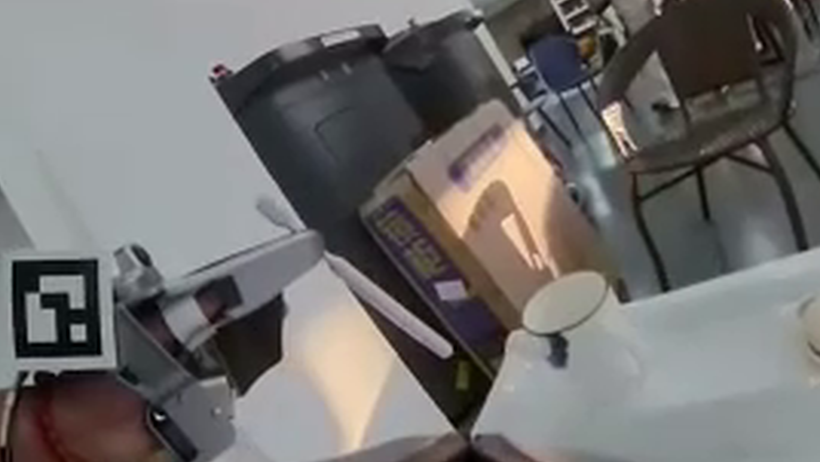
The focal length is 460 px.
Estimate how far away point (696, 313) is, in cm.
36.8
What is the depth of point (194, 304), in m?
0.239
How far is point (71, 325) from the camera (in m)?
0.191
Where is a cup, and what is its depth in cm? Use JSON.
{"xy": [561, 310], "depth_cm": 35.2}
